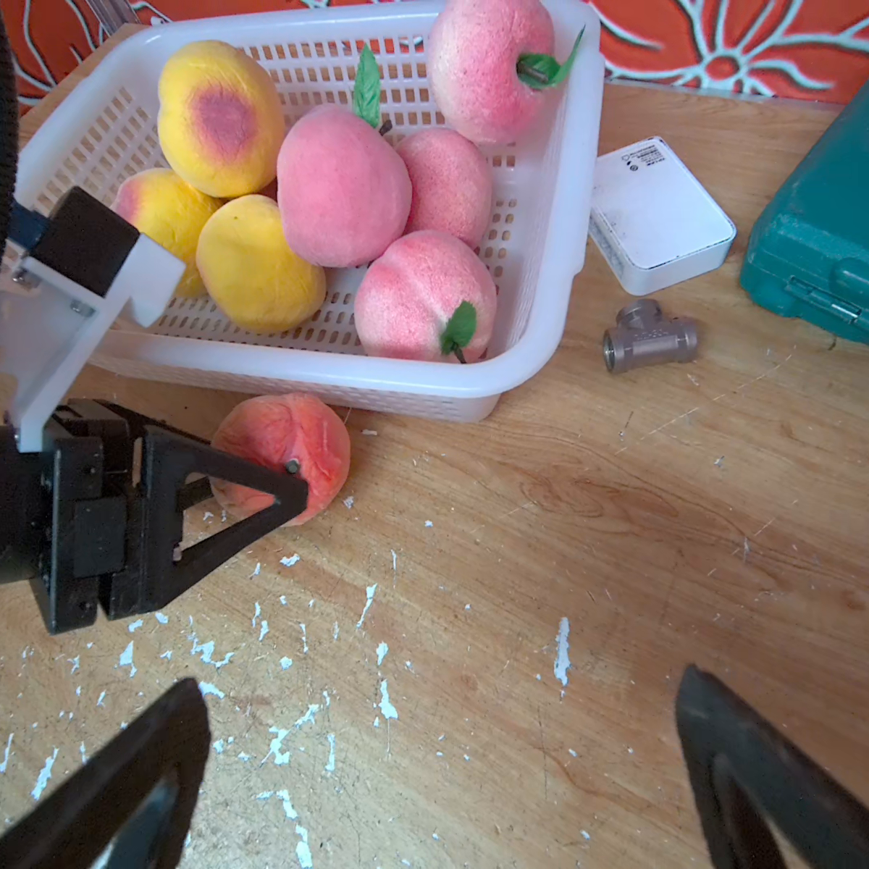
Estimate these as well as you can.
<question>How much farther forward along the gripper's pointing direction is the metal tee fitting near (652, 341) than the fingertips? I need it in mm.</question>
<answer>207 millimeters.</answer>
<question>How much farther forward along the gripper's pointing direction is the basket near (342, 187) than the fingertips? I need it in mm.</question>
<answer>208 millimeters.</answer>
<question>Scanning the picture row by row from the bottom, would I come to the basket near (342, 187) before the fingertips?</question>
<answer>No.</answer>
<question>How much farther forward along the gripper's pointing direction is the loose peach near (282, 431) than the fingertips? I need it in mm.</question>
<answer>151 millimeters.</answer>
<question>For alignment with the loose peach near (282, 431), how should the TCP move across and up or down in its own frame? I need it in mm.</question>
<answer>82 millimeters to the left, 23 millimeters down.</answer>
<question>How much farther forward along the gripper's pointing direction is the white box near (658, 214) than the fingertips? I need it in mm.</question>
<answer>280 millimeters.</answer>
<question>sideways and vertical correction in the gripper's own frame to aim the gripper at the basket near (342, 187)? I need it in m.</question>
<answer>0.05 meters to the left, 0.08 meters up.</answer>
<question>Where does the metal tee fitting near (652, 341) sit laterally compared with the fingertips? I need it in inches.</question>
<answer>5 inches to the right.</answer>
